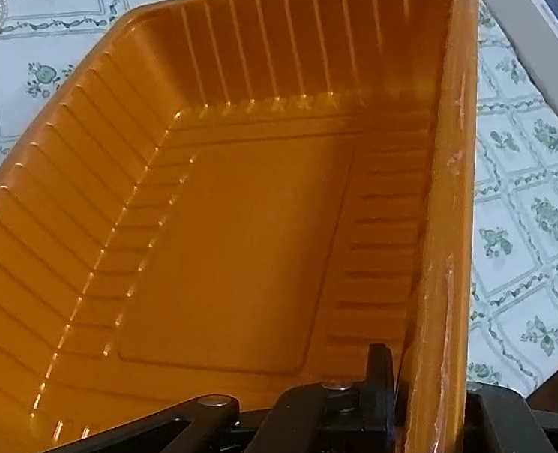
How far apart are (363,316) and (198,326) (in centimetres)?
6.1

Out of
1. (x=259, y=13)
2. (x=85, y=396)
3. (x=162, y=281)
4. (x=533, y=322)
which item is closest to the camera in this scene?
(x=85, y=396)

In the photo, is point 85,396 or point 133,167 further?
point 133,167

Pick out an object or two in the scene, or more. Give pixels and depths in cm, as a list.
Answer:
- orange tray (220,188): 25.2 cm

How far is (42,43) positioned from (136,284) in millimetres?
169

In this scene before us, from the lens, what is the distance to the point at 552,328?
0.411 m

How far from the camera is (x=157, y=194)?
26.1cm

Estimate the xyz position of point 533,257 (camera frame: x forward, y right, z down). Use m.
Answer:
(0.443, 0.215, 0.027)

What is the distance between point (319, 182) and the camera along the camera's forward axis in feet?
0.769

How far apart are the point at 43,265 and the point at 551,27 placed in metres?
0.598

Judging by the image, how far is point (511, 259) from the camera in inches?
16.75

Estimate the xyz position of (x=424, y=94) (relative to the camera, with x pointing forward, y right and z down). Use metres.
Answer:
(0.249, 0.066, -0.061)

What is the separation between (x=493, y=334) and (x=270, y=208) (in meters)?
0.234

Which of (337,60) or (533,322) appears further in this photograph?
(533,322)

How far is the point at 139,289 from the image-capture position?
0.225 m

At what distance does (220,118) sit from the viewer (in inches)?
11.25

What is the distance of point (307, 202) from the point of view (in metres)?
0.228

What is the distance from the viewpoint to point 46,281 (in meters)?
0.216
